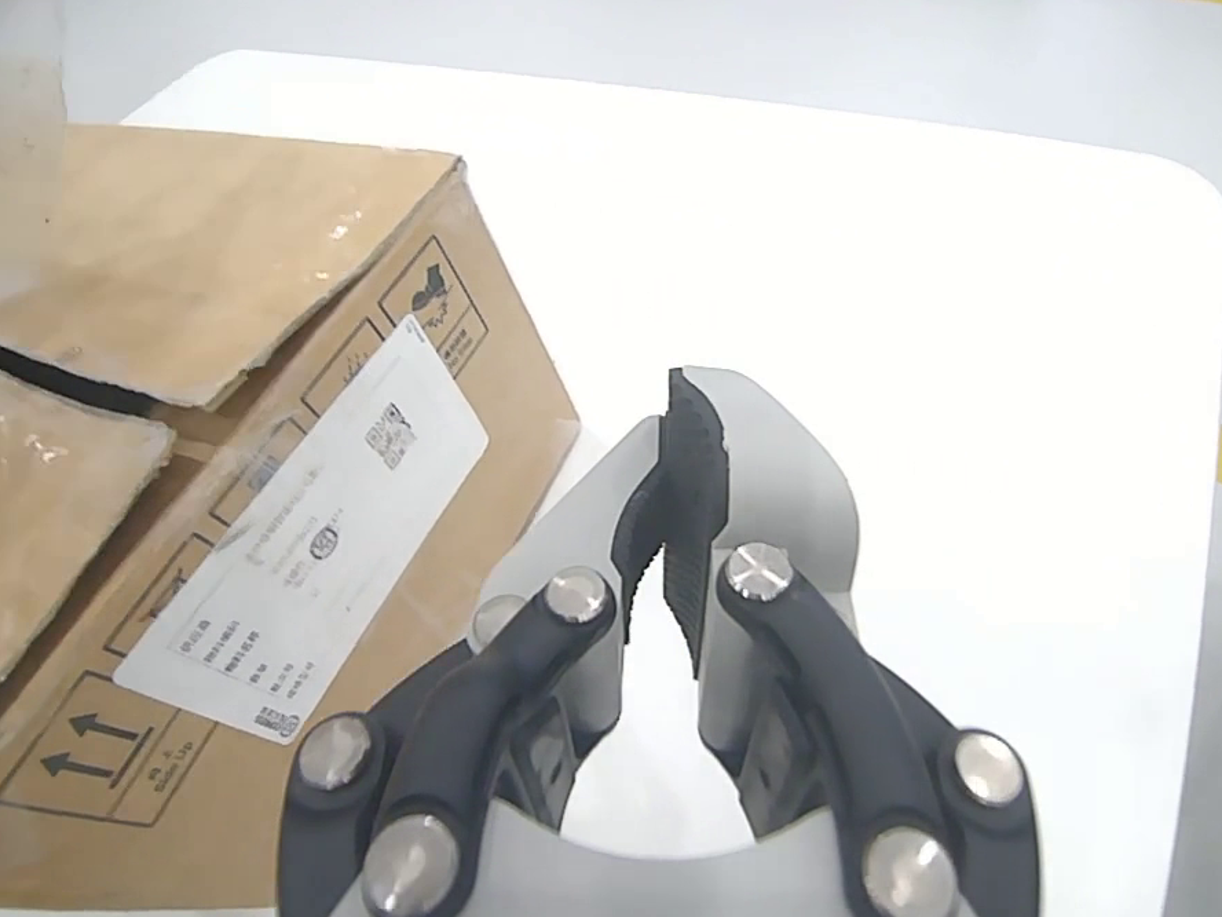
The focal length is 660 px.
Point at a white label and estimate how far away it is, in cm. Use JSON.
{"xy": [256, 635], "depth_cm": 18.9}
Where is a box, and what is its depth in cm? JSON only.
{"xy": [6, 534], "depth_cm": 16.0}
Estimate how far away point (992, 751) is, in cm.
6.9
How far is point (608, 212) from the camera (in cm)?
45.7
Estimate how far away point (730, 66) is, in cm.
167.0
